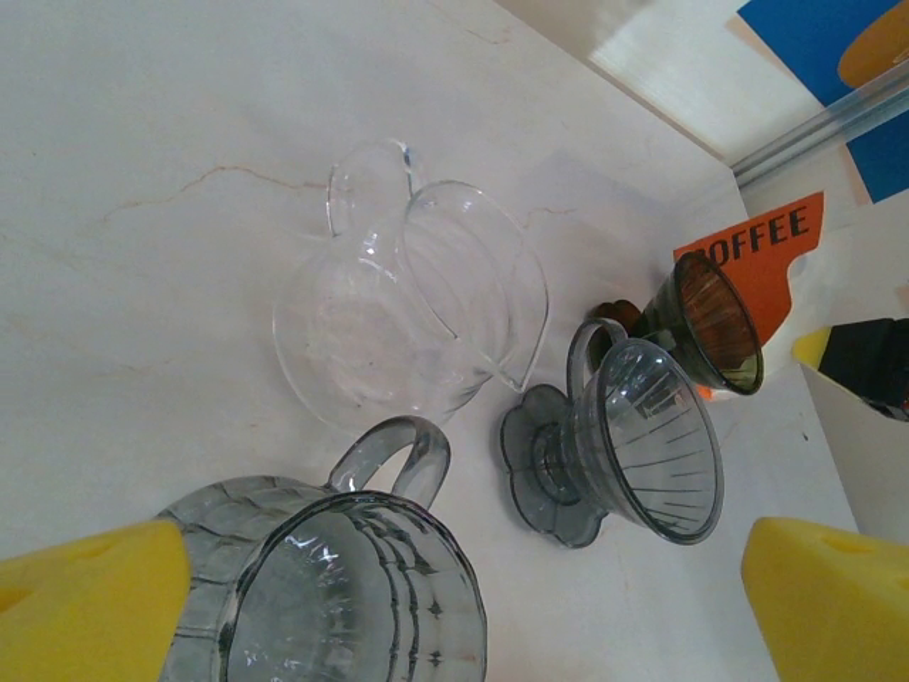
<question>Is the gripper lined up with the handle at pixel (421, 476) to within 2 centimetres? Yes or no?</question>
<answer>No</answer>
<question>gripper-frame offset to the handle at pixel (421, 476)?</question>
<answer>1.3 centimetres to the left, 4.6 centimetres down, 7.5 centimetres forward</answer>
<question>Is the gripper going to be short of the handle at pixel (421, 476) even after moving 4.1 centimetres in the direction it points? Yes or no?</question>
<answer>Yes</answer>
